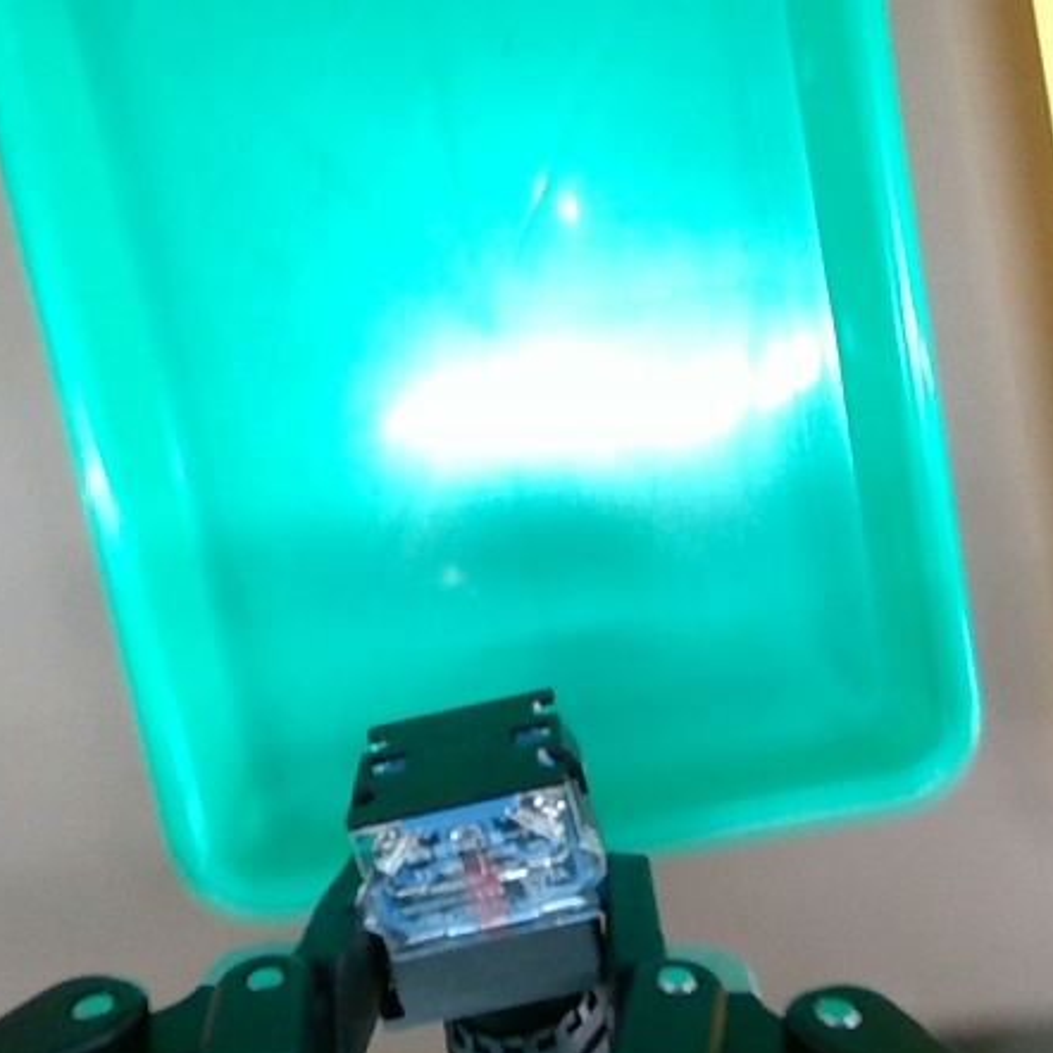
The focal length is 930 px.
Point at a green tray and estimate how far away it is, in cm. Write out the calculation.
Position in the image: (487, 332)
Edges: (77, 462), (924, 347)
Apparent size = √((924 - 77)² + (462 - 347)²) = 855 px
True size ≈ 24.8 cm
Depth = focal length · true size / apparent size = 930 · 24.8 / 855 = 27.0 cm
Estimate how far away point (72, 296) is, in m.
0.268
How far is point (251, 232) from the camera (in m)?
0.283
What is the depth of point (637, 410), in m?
0.288
